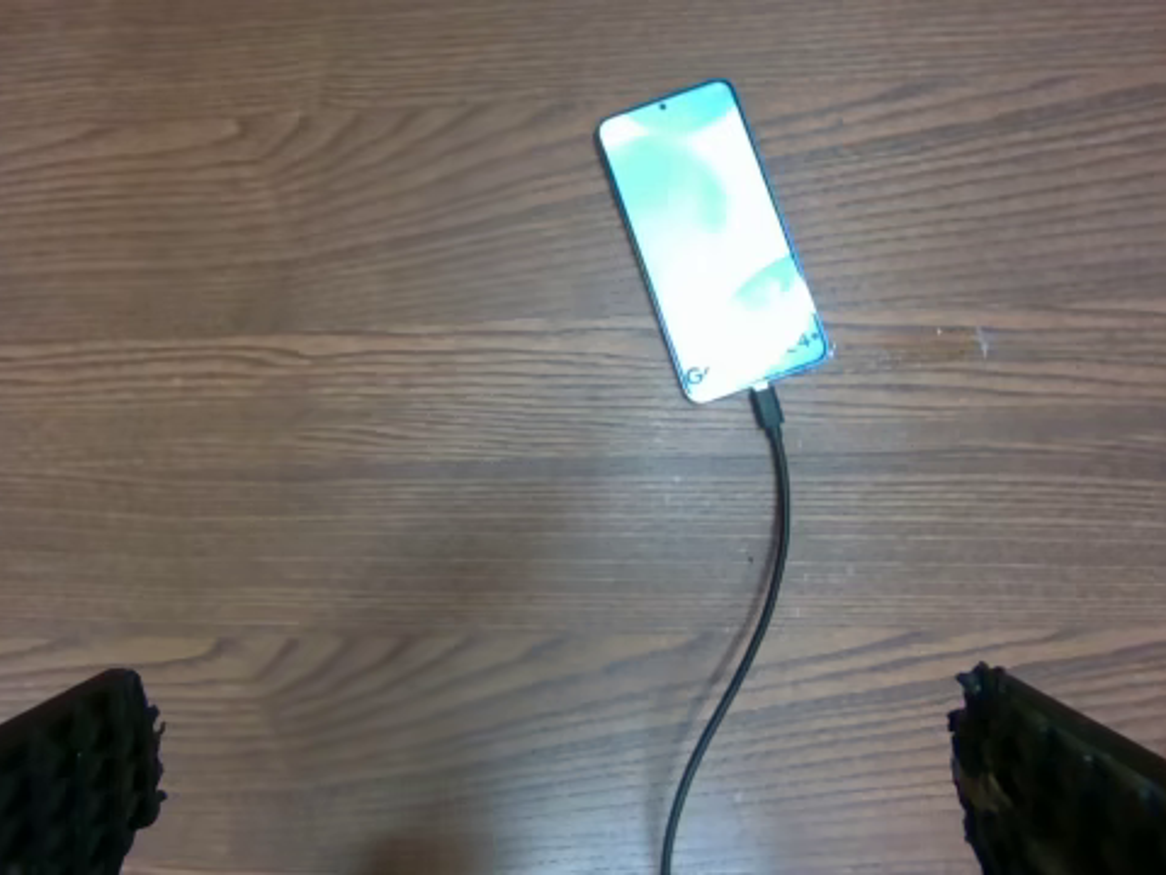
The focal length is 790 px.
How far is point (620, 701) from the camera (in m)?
0.402
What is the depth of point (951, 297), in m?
0.401
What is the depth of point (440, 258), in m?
0.421
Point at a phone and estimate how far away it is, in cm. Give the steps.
Pixel: (744, 336)
Endpoints: (662, 97), (761, 382)
Size in pixels = √((761 − 662)² + (382 − 97)²) = 302 px
Actual size ≈ 15.6 cm
Distance = focal length × actual size / size in pixels = 790 × 15.6 / 302 = 40.8 cm
